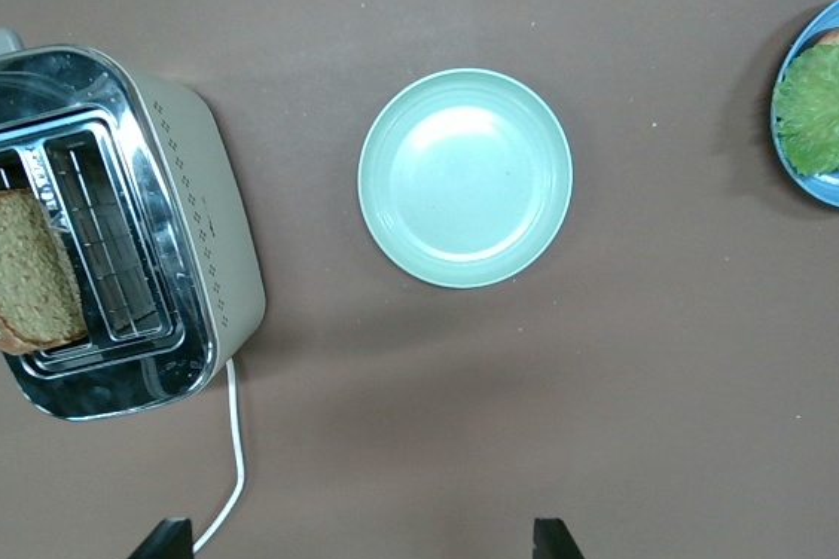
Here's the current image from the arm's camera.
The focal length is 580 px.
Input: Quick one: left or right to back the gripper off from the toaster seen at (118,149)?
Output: right
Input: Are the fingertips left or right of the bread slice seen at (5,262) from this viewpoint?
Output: right
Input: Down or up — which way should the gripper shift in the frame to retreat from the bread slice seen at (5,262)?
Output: down
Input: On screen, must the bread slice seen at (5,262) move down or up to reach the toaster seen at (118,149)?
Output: up
